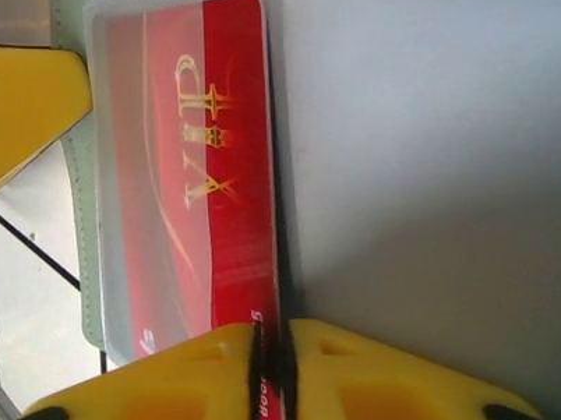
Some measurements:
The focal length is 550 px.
> If the robot turned its wrist camera as little as possible so that the credit card @ (184, 169) ended up dead centre, would it turn left or right?
Left
> To set a sponge in the opposite half of the image from the part of the card holder @ (484, 155), should the robot put it in the right or left half?
Left
> Of the right or left border of the picture, which does the credit card @ (184, 169) sit away from?
Right
